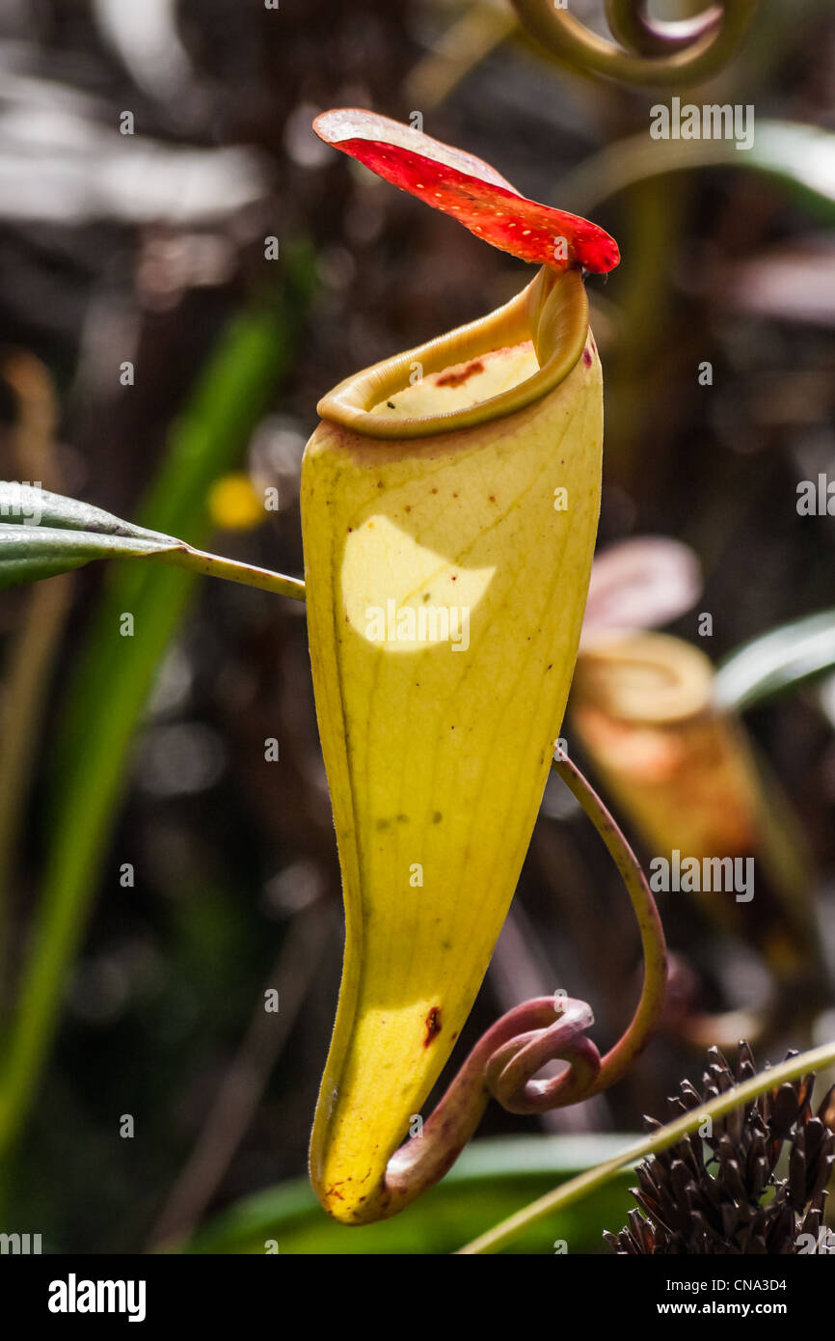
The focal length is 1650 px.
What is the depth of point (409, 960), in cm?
23.5
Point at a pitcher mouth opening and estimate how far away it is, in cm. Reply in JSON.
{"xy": [471, 367], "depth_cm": 25.2}
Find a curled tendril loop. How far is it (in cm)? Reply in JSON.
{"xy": [536, 1041], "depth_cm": 23.6}
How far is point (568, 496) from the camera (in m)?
0.226
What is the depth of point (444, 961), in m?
0.236
